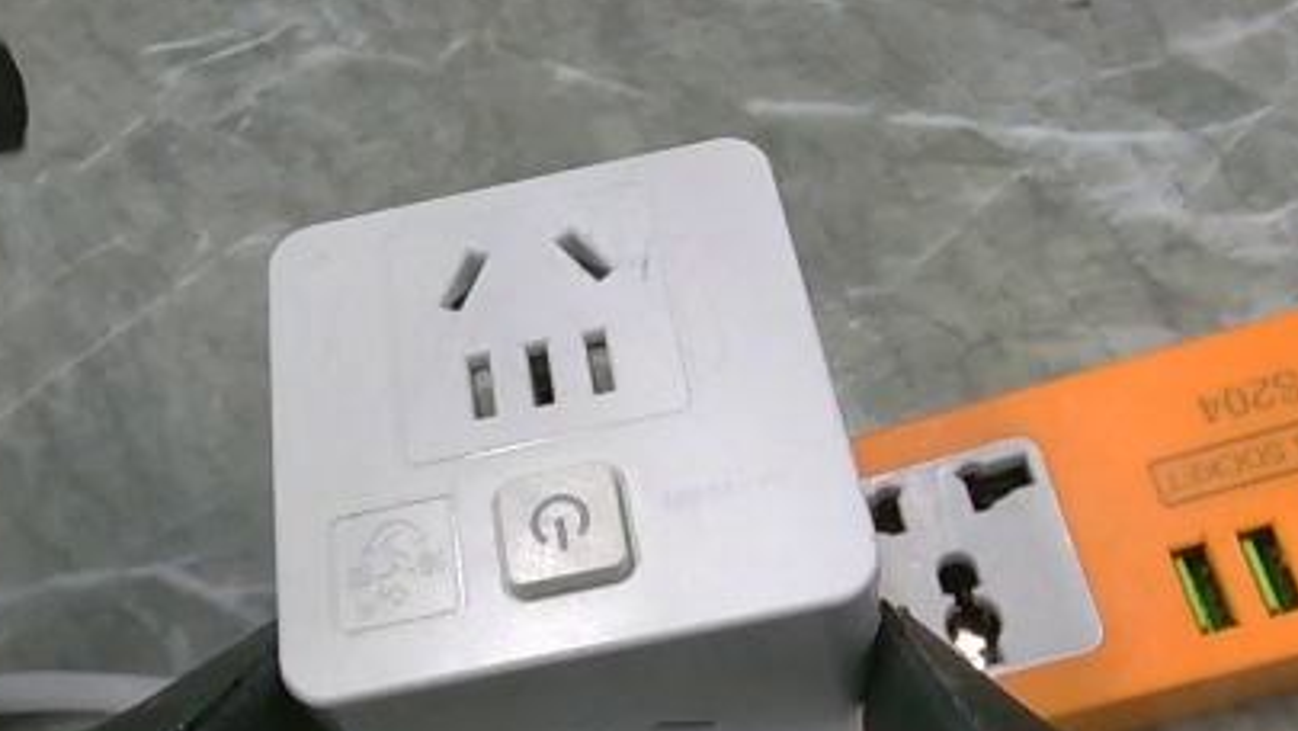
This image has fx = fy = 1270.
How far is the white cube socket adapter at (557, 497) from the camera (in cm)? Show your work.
True span ≈ 5.8 cm
Edge pixels: (278, 556), (846, 438)
Apparent span = sqrt((846 - 278)^2 + (556 - 438)^2) = 580 px
Distance from the camera = focal length * true span / apparent span = 1270 * 5.8 / 580 = 12.7 cm
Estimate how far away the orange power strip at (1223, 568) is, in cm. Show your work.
True span ≈ 5.3 cm
Edge pixels: (1163, 349), (1259, 695)
Apparent span = sqrt((1259 - 1163)^2 + (695 - 349)^2) = 359 px
Distance from the camera = focal length * true span / apparent span = 1270 * 5.3 / 359 = 18.7 cm
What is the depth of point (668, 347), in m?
0.132
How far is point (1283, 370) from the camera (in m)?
0.183
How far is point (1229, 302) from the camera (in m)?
0.219
